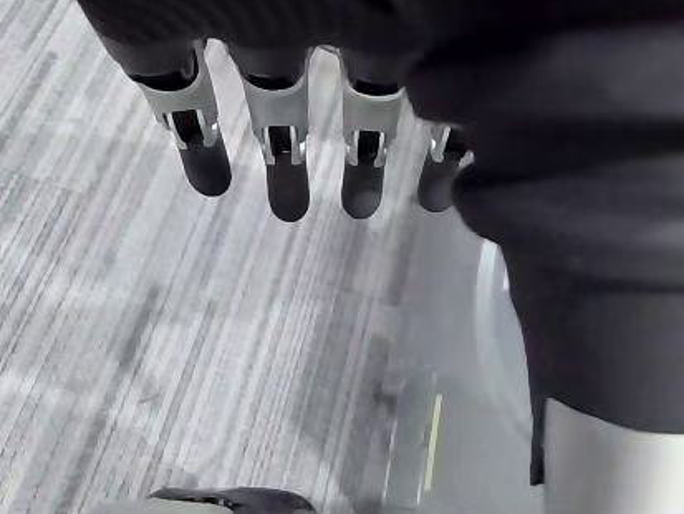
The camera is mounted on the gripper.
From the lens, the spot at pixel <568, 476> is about 6.5 cm away.
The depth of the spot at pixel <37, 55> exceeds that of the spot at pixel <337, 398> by 10.1 cm.
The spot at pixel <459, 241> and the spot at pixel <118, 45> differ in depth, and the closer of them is the spot at pixel <118, 45>.
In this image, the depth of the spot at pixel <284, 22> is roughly 8.0 cm.
